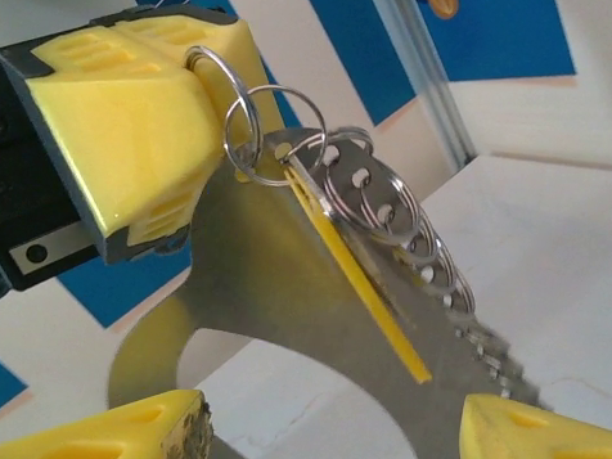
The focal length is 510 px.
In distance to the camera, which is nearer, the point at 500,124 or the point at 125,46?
the point at 125,46

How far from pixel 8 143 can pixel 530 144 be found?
2.502ft

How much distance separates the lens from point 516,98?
2.393 ft

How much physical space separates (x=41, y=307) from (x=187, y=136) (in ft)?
2.259

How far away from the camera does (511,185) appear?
73.4cm

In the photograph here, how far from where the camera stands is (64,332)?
2.305 feet

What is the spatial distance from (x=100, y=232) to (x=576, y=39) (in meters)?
0.642

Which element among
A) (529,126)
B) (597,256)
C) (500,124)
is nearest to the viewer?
(597,256)

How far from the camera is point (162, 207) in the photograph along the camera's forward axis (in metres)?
0.105

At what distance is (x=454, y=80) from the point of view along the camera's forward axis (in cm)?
82.0

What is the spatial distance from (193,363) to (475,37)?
0.645m

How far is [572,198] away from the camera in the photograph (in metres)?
0.634

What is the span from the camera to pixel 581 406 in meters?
0.409

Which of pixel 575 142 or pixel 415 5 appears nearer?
pixel 575 142

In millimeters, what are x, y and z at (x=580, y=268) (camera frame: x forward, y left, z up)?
(533, -298, -42)

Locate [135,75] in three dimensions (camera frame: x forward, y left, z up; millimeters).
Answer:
(96, 32, 29)

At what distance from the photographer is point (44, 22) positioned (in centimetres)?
15.3
